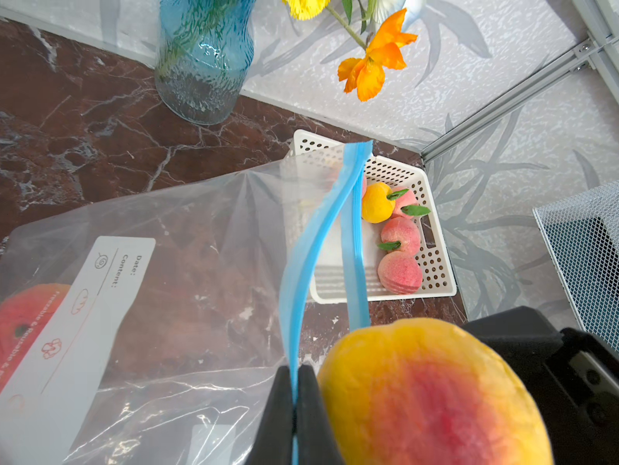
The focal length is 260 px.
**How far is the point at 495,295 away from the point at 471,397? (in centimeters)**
Roughly 75.3 cm.

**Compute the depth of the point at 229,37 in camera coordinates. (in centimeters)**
Roughly 32.5 cm.

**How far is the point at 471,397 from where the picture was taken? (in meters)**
Roughly 0.080 m.

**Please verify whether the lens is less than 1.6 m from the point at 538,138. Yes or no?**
Yes.

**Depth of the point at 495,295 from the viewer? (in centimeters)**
Roughly 69.2 cm.

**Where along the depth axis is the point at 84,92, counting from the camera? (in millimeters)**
Roughly 333 mm.

